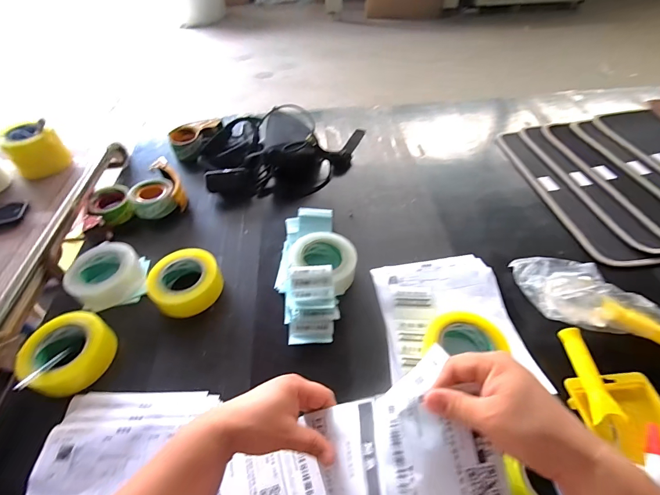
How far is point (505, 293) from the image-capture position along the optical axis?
671 millimetres

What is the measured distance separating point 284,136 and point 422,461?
2.471 feet

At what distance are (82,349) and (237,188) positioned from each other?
0.424m

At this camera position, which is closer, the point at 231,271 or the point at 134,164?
the point at 231,271

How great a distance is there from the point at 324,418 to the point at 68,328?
0.435 meters

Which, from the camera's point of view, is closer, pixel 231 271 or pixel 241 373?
pixel 241 373

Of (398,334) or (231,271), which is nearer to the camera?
(398,334)

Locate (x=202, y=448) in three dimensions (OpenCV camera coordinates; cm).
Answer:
(-11.3, 17.7, 30.7)

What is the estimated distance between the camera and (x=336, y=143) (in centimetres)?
93.5

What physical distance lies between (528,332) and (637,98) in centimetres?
94.1

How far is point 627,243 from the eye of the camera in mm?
708

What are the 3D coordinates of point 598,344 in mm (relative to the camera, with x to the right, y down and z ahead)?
(457, 164, 591)

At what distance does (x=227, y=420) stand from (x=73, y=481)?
10.67 inches

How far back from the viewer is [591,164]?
2.826 ft

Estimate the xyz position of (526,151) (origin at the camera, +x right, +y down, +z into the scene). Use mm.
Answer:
(511, -250, 905)

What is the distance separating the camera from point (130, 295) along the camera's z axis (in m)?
0.609

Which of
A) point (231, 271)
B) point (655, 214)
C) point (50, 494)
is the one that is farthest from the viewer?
point (655, 214)

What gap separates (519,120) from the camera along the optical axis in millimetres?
1002

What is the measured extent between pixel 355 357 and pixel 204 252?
1.101ft

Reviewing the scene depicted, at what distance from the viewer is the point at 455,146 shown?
36.27 inches

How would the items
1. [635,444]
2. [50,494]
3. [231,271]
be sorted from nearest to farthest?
[50,494] < [635,444] < [231,271]

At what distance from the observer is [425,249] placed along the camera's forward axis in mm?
704

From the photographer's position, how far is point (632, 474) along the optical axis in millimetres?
247
